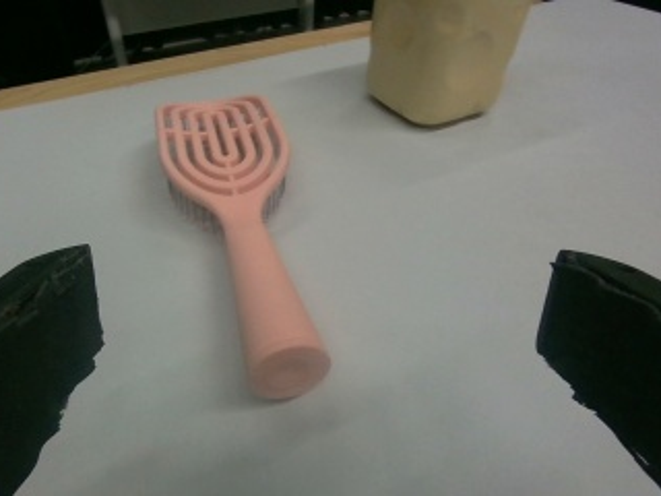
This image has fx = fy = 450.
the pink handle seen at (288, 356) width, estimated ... 0.024 meters
